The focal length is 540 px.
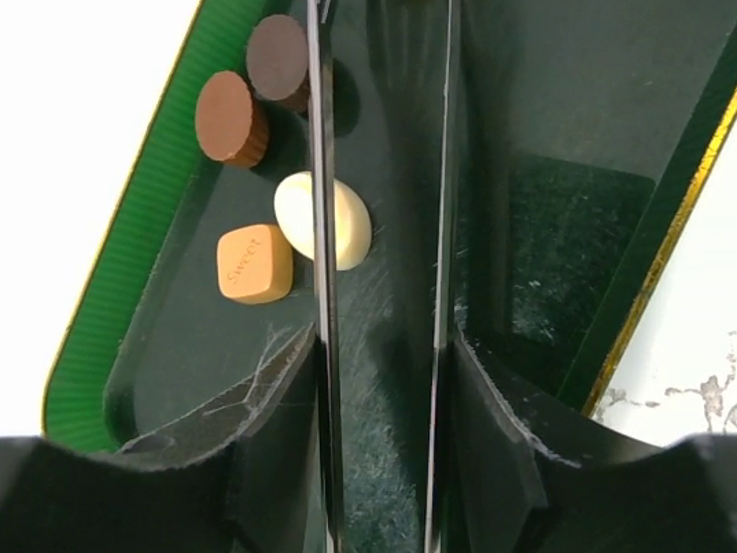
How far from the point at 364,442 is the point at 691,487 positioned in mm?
146

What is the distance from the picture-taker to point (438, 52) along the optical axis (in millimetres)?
176

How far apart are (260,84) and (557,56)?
0.320 feet

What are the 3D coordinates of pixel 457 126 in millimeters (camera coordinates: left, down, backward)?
(-29, -48, -169)

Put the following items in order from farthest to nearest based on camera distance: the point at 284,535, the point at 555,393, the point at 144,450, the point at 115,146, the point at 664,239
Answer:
1. the point at 115,146
2. the point at 555,393
3. the point at 664,239
4. the point at 284,535
5. the point at 144,450

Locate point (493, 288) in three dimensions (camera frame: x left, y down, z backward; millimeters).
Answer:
(-37, 4, -158)

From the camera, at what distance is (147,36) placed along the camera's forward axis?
0.250 metres

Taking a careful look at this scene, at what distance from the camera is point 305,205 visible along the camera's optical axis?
6.80 inches

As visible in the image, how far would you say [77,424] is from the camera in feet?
0.723

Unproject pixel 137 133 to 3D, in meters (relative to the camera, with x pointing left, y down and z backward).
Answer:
(0.104, -0.065, -0.245)

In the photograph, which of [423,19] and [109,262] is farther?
[109,262]

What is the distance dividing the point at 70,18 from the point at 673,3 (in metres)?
0.283

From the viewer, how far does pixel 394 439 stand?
0.550 ft

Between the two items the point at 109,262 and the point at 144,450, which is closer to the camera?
the point at 144,450

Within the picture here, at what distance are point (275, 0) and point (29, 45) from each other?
0.562 feet

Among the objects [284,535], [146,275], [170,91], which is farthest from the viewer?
[146,275]

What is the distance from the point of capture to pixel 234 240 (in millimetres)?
191

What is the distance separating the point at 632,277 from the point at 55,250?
25.3cm

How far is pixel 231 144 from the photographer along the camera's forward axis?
186 millimetres

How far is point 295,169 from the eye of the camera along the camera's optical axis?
198mm

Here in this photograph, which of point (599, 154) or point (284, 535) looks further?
point (599, 154)

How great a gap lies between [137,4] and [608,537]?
29.1 centimetres

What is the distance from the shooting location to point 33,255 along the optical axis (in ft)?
0.888
